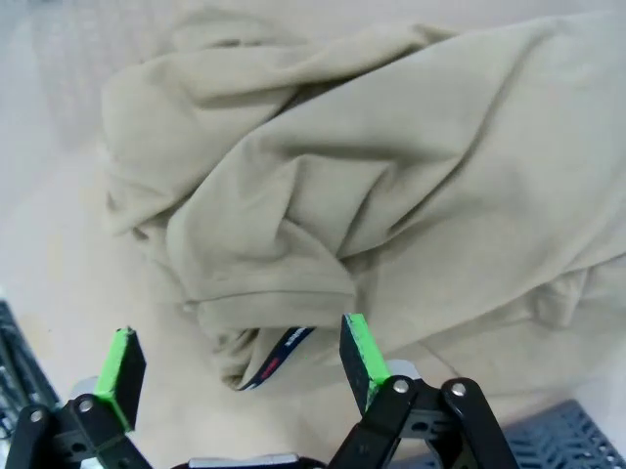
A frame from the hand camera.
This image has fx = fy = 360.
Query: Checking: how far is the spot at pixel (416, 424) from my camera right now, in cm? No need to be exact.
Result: 9cm
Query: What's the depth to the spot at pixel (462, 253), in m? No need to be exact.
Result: 0.16m
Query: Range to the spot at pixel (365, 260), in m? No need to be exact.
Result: 0.18m
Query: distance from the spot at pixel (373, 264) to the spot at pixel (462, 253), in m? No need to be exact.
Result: 0.04m
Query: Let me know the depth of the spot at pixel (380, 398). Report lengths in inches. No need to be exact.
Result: 4in
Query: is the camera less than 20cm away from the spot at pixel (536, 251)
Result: yes
